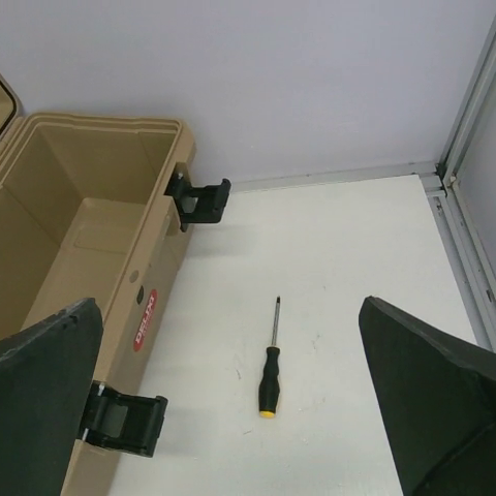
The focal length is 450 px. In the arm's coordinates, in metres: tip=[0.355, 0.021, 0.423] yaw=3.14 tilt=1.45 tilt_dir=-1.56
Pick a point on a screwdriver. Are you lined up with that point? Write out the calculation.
Screwdriver: pixel (269, 386)
Going straight down, the gripper lands at: (279, 467)
Offset right in the picture ≈ -0.007 m
Offset up in the picture ≈ 0.082 m
Picture right, in the arm's axes = (cos(yaw), sin(yaw)) = (cos(3.14), sin(3.14)) = (-1.000, 0.002)
Picture up, in the arm's axes = (-sin(yaw), cos(yaw)) = (-0.002, -1.000)
Move = offset right × picture right + offset up × picture up = -0.007 × (-1.000, 0.002) + 0.082 × (-0.002, -1.000) = (0.007, -0.082) m
Target = tip + move = (0.355, 0.021) + (0.007, -0.082) = (0.362, -0.061) m
Distance to move = √(0.007² + (-0.082)²) = 0.082 m
Lined up (within 0.02 m)? 0.082 ≥ 0.02, so no
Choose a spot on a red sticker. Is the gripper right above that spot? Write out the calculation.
Red sticker: pixel (153, 295)
Going straight down, the gripper lands at: (279, 467)
Offset right in the picture ≈ -0.140 m
Offset up in the picture ≈ 0.185 m
Picture right, in the arm's axes = (cos(yaw), sin(yaw)) = (cos(3.14), sin(3.14)) = (-1.000, 0.002)
Picture up, in the arm's axes = (-sin(yaw), cos(yaw)) = (-0.002, -1.000)
Move = offset right × picture right + offset up × picture up = -0.140 × (-1.000, 0.002) + 0.185 × (-0.002, -1.000) = (0.140, -0.185) m
Target = tip + move = (0.355, 0.021) + (0.140, -0.185) = (0.495, -0.164) m
Distance to move = √(0.140² + (-0.185)²) = 0.232 m
Lined up (within 0.02 m)? 0.232 ≥ 0.02, so no
